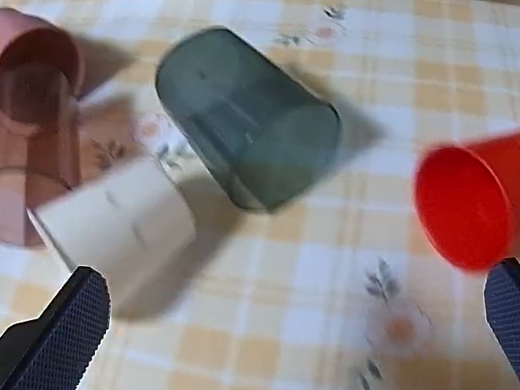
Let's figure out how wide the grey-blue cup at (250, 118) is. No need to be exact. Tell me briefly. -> Width-wise, the grey-blue cup at (250, 118) comes in at 6 cm.
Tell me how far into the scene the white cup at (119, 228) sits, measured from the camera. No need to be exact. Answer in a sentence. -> The white cup at (119, 228) lies at roughly 21 cm from the camera.
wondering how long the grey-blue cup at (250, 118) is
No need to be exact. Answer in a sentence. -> The span of the grey-blue cup at (250, 118) along its longest direction is 11 cm.
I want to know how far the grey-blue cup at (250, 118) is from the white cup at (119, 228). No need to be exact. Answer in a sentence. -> The 3D distance between the grey-blue cup at (250, 118) and the white cup at (119, 228) comes to 8 cm.
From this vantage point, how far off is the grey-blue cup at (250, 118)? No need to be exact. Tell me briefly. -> The grey-blue cup at (250, 118) sits 23 cm from the camera.
